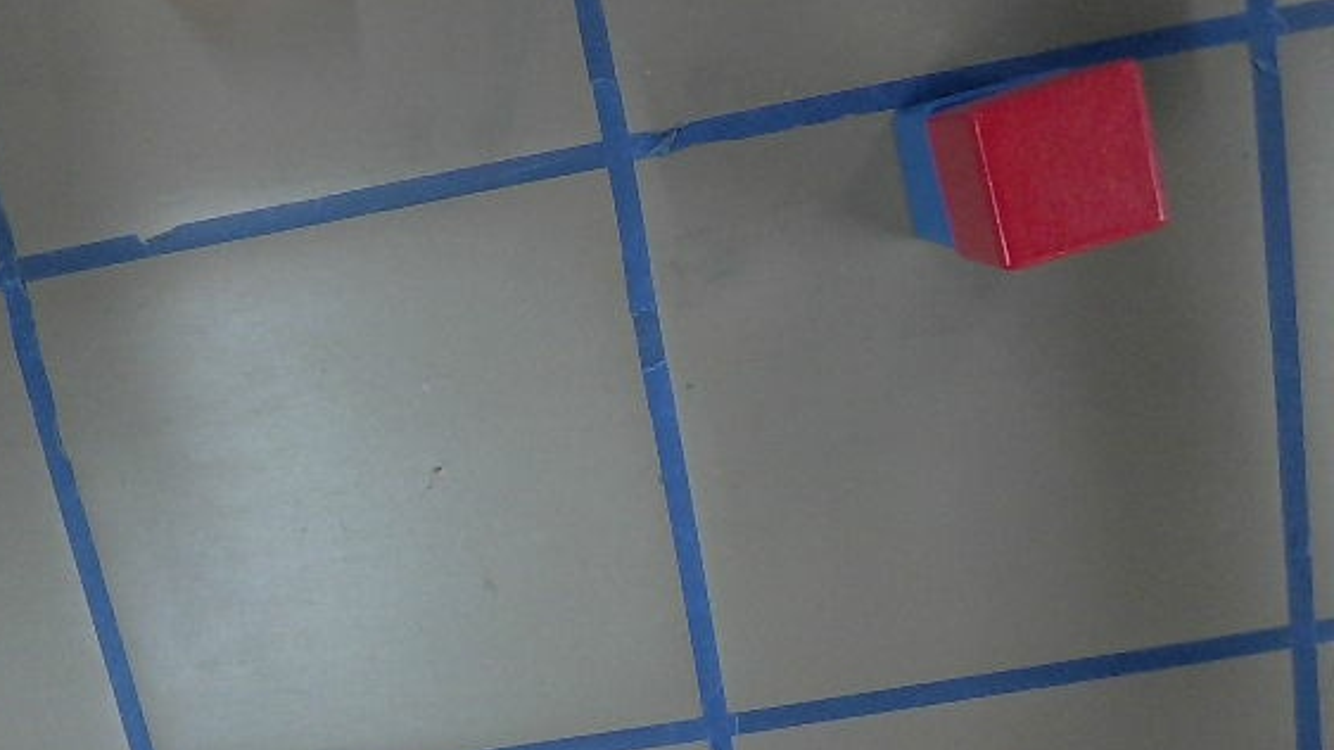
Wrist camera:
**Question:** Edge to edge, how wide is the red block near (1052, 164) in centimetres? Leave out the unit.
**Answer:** 6.2

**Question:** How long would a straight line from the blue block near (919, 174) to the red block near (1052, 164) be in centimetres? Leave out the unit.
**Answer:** 7.3

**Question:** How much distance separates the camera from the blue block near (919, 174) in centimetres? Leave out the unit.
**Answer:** 39.0

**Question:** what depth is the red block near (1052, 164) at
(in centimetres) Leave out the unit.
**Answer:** 32.0

